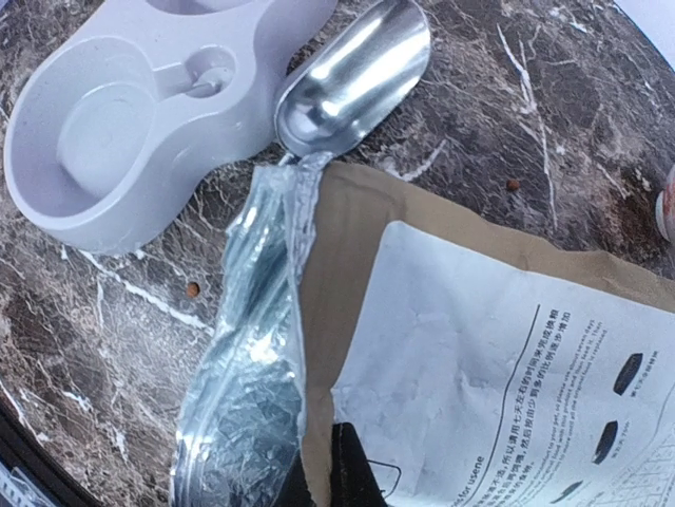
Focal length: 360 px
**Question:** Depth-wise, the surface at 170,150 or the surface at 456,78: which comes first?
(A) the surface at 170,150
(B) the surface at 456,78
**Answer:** A

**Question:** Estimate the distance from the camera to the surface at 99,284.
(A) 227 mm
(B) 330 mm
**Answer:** A

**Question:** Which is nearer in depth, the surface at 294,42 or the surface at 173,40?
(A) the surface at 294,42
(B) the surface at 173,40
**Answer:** B

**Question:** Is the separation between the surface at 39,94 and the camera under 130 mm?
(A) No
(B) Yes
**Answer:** A

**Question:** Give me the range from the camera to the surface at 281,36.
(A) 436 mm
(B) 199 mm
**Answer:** B

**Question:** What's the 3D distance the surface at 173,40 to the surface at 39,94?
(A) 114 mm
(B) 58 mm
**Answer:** A

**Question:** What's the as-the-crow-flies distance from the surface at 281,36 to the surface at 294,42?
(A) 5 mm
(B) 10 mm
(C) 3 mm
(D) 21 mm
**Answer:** D

